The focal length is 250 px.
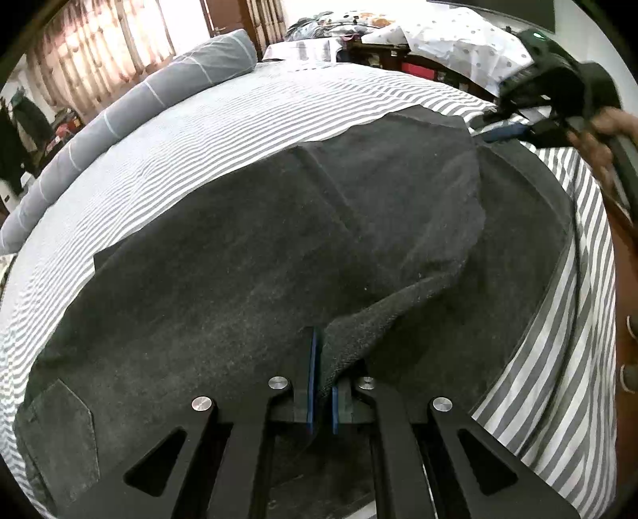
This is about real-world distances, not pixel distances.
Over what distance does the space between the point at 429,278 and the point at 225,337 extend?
124 millimetres

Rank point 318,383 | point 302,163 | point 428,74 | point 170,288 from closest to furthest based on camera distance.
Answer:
point 318,383 < point 170,288 < point 302,163 < point 428,74

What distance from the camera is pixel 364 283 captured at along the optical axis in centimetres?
14.4

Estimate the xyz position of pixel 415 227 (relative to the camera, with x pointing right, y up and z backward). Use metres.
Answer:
(0.067, 0.029, -0.163)

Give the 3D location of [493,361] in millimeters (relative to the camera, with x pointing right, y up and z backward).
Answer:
(99, -53, -107)

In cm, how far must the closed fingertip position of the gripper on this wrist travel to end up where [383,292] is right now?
4.4

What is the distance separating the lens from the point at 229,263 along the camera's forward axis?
15.8 cm

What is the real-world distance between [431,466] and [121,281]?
0.228 m

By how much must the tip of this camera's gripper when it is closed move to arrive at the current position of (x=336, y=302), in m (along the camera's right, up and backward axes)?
(0.010, 0.016, -0.008)

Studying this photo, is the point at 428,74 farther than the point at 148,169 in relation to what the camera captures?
Yes

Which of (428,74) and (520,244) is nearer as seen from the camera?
(520,244)

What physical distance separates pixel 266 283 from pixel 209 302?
0.131 ft

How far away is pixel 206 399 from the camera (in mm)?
66

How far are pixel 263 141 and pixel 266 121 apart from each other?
72 millimetres

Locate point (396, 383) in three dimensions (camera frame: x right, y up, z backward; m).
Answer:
(0.038, -0.056, -0.109)

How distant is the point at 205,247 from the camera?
0.166 m

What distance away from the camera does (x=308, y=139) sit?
24.9 centimetres

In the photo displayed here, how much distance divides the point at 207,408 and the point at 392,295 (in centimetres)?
10.7

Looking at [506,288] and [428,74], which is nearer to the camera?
[506,288]

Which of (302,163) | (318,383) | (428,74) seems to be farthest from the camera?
(428,74)

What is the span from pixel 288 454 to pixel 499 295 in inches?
6.04

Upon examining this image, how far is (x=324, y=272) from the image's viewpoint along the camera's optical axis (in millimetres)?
148

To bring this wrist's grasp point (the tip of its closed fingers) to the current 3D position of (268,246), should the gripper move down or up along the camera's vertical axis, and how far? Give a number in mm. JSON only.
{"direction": "up", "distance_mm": 50}

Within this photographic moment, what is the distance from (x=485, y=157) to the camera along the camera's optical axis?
0.671ft

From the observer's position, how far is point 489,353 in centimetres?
11.0

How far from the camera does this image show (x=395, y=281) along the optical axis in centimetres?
14.3

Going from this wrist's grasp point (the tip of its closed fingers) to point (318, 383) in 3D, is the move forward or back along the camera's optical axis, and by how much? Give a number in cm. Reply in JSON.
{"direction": "back", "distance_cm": 4.4}
